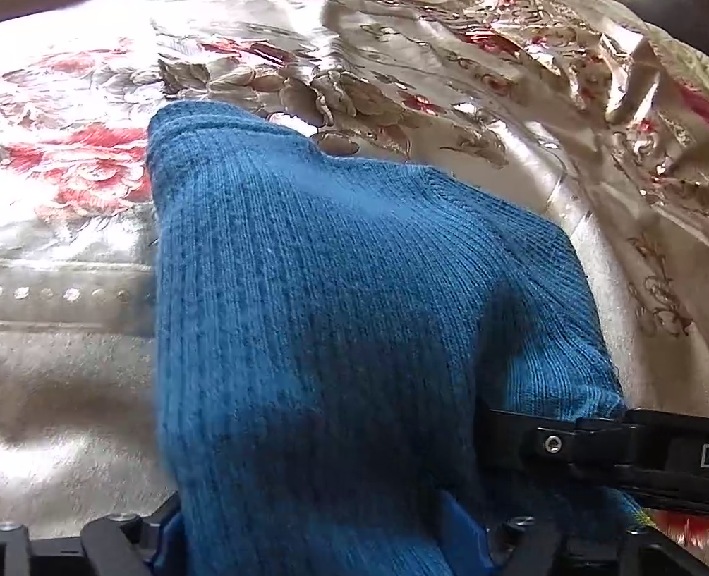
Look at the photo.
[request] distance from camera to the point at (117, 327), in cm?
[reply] Roughly 17.3 cm from the viewpoint.
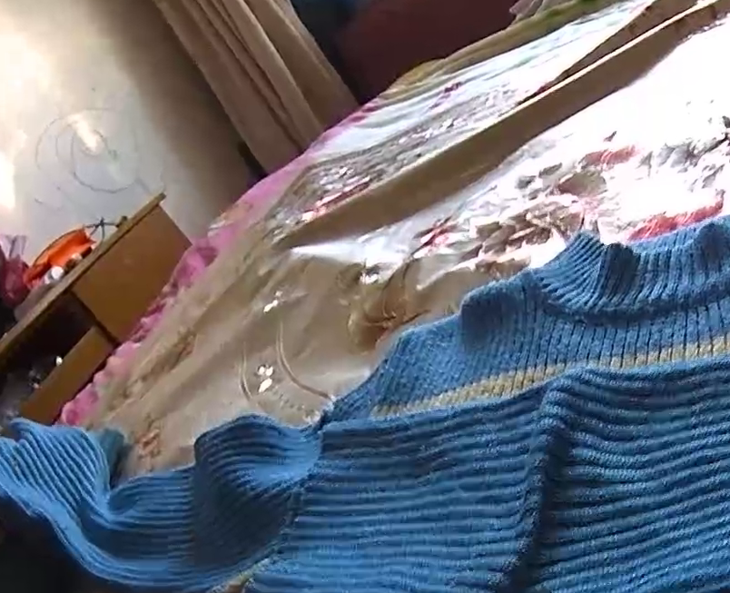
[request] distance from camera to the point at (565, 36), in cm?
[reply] Roughly 91.9 cm from the viewpoint.
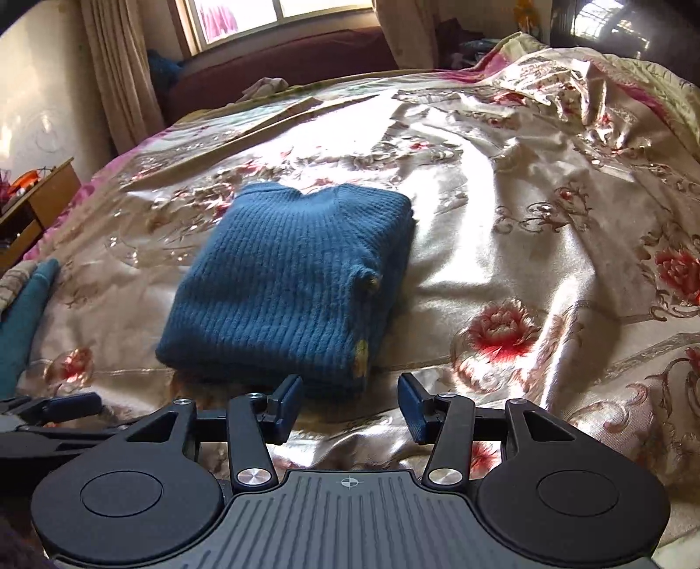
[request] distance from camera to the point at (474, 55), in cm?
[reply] Roughly 122.7 cm from the viewpoint.
